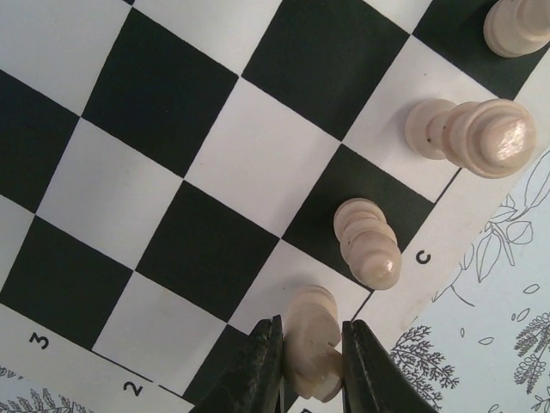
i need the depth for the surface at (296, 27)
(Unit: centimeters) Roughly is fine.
11 cm.

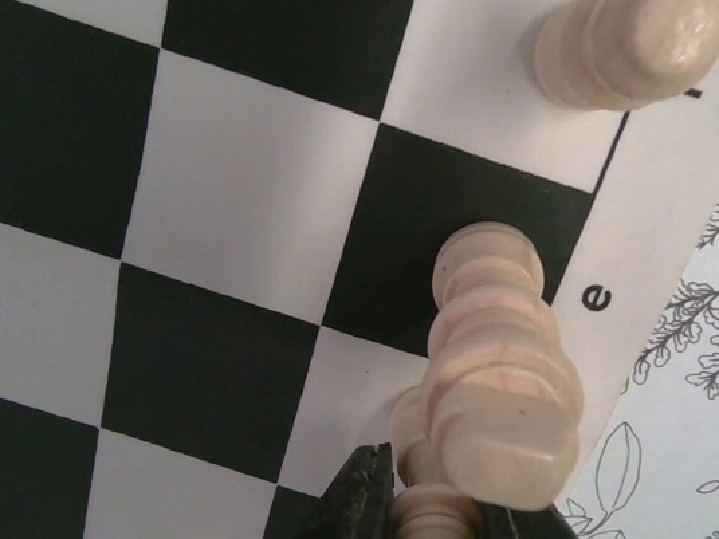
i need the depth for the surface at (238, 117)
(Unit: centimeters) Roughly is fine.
10 cm.

